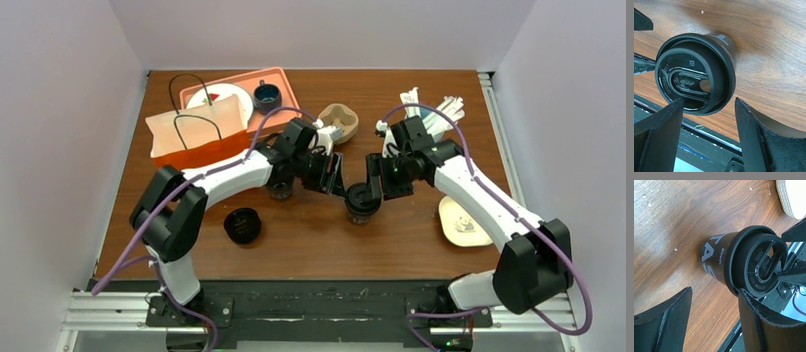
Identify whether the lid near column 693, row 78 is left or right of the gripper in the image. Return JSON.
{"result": "left"}
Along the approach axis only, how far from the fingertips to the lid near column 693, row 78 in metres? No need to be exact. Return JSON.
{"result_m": 0.01}
